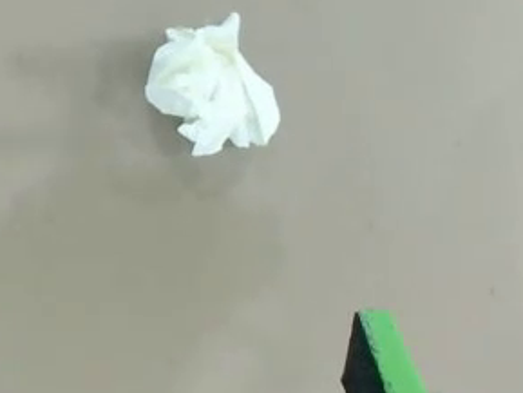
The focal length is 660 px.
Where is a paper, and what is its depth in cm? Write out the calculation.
Pixel: (201, 82)
Opposite edges: (194, 30), (223, 146)
Size in the image = sqrt((223 - 194)**2 + (146 - 30)**2) = 120 px
Physical size ~ 5.4 cm
Distance = focal length * physical size / size in the image = 660 * 5.4 / 120 = 29.7 cm
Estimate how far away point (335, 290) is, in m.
0.33
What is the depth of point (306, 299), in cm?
32.8
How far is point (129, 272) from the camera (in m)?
0.32
